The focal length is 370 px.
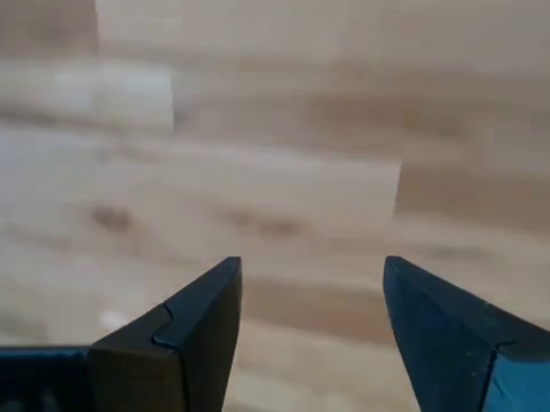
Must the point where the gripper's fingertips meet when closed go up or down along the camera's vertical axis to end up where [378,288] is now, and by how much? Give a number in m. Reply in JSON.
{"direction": "down", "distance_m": 0.037}

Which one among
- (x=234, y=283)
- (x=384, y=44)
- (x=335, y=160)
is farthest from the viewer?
(x=335, y=160)

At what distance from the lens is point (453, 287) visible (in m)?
0.08

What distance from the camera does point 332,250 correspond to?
0.25 m

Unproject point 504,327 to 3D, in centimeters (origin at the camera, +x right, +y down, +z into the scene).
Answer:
(4.1, 2.2, 6.4)

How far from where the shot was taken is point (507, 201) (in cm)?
20.6

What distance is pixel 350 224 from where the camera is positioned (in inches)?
9.33

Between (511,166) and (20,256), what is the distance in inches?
15.14

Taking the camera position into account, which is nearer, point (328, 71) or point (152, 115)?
point (328, 71)

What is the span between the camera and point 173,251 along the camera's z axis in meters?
0.28

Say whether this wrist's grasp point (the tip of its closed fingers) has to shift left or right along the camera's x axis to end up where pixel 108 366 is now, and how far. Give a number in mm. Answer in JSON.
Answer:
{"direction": "left", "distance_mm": 30}

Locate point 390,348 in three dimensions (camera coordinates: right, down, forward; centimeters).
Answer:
(8.1, 10.0, 25.9)

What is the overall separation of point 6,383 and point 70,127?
0.27m

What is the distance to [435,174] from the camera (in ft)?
0.70

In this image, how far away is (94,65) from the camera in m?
0.25

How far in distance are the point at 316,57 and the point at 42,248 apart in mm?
276

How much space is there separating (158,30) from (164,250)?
153 mm

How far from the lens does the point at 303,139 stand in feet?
0.74

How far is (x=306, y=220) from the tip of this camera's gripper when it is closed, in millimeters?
136

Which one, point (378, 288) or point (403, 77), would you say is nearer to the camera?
point (403, 77)

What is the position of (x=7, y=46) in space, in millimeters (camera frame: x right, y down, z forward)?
(-188, -112, 262)

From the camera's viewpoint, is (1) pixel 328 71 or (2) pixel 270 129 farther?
(2) pixel 270 129

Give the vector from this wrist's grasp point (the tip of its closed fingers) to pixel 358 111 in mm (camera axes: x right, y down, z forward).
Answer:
(35, -73, 103)

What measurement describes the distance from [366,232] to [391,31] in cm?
11.7

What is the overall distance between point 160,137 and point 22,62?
0.380 ft

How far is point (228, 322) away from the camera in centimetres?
8.7

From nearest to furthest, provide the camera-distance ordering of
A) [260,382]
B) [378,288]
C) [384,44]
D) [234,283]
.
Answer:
[234,283] < [384,44] < [378,288] < [260,382]
